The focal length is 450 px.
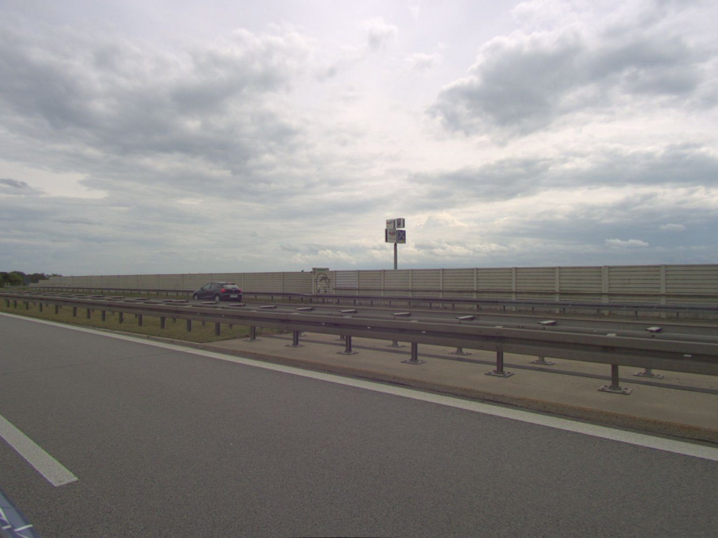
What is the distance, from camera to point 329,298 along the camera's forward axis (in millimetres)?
28527

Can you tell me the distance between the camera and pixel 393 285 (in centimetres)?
2676

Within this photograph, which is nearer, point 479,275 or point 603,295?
point 603,295

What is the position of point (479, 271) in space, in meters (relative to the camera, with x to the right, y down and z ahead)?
(6.21, 0.13, 23.36)

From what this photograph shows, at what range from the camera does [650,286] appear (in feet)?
61.5

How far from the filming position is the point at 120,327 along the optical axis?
12468 millimetres

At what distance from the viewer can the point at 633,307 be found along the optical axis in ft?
59.2

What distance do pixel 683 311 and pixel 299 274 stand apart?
2313 centimetres

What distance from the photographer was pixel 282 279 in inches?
1341

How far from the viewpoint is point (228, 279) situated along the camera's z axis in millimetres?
38523

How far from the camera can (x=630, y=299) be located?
1917cm

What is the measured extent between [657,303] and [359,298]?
48.1 ft

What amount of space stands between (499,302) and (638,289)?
18.2 ft

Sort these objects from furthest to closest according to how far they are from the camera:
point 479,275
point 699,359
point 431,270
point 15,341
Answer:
point 431,270, point 479,275, point 15,341, point 699,359

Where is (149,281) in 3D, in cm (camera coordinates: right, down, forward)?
(-2280, 136, 4784)

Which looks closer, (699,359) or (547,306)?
(699,359)

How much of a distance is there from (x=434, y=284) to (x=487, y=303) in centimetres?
386

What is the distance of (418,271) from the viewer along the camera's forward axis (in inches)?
1014

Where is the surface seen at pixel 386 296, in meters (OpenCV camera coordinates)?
(1.65, 1.58, 27.07)

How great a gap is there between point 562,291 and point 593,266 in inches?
65.9

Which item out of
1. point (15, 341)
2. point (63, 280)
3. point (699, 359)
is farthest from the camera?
point (63, 280)

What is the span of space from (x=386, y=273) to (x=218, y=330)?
16547mm

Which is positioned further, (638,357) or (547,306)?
(547,306)
